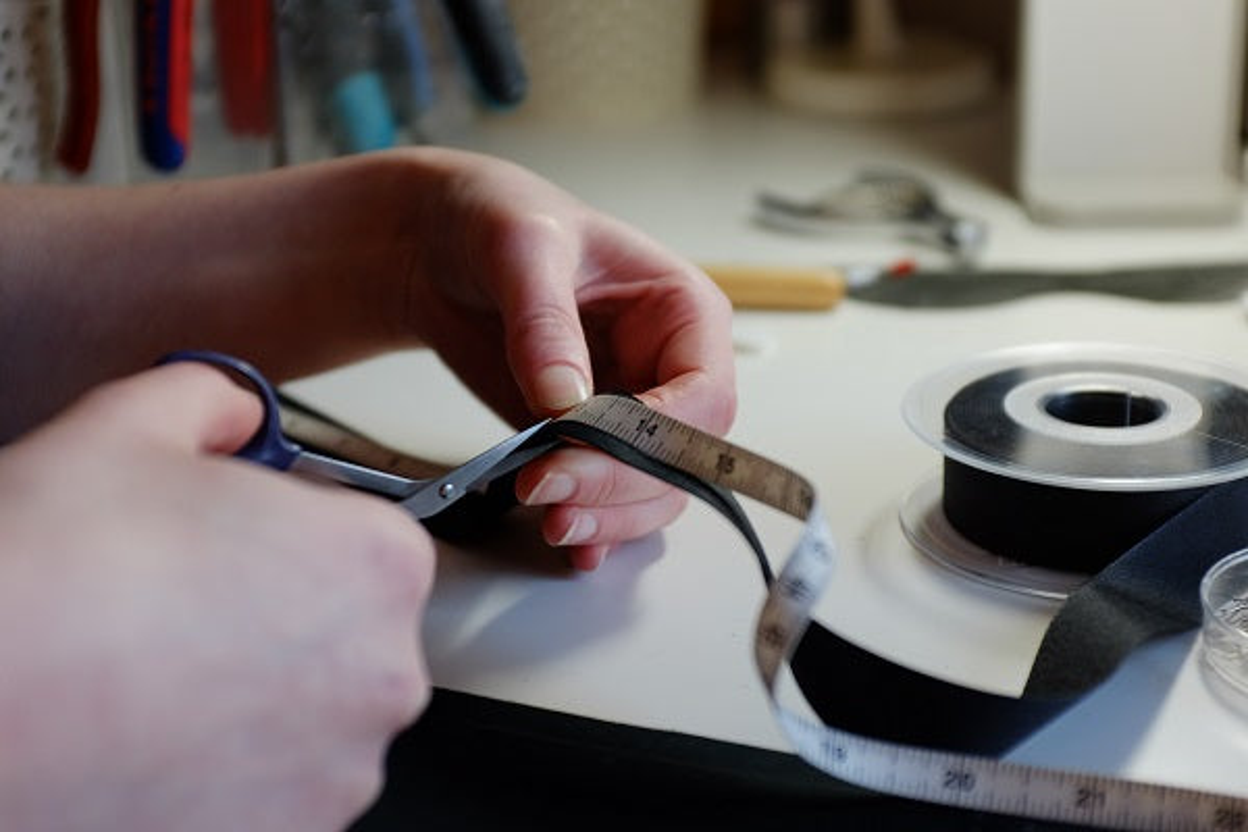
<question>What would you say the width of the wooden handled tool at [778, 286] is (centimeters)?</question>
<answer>Approx. 1.4 cm</answer>
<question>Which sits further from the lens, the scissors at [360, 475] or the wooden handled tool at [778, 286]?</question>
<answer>The wooden handled tool</answer>
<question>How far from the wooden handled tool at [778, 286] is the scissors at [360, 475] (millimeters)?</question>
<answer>Approx. 254 mm</answer>
